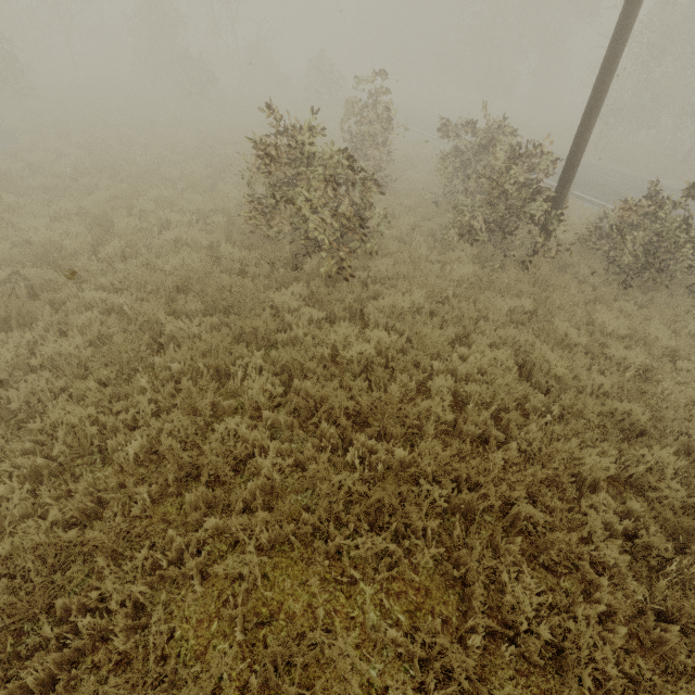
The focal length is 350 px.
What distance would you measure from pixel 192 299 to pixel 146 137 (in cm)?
1220

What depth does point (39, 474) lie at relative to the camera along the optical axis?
374 centimetres

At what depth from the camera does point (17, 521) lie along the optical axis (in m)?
3.30

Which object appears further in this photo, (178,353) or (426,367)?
(426,367)

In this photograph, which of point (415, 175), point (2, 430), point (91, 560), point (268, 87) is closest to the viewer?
point (91, 560)

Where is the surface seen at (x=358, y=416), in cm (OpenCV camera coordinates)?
(16, 96, 484)

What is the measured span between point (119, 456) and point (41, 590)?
1345mm

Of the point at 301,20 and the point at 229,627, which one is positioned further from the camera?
the point at 301,20

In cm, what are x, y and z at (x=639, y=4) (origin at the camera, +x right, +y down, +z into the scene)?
(443, -520, 528)

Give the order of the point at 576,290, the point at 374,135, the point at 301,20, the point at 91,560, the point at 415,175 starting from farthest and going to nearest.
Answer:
the point at 301,20 → the point at 415,175 → the point at 374,135 → the point at 576,290 → the point at 91,560

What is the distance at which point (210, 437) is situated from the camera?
4.31 metres

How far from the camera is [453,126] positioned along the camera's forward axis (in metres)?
9.29

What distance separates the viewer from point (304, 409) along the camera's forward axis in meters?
4.67

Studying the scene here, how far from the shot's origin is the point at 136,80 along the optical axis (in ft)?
81.3

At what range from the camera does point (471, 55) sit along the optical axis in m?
32.5

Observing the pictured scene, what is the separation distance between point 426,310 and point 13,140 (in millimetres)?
16942

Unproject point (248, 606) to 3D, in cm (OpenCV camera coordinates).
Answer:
(-86, 223, 299)

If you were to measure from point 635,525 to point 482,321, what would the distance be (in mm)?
3477

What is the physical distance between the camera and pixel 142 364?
499 cm

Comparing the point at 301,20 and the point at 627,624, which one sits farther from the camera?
the point at 301,20

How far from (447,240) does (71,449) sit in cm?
798

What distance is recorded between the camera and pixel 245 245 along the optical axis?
7.75m
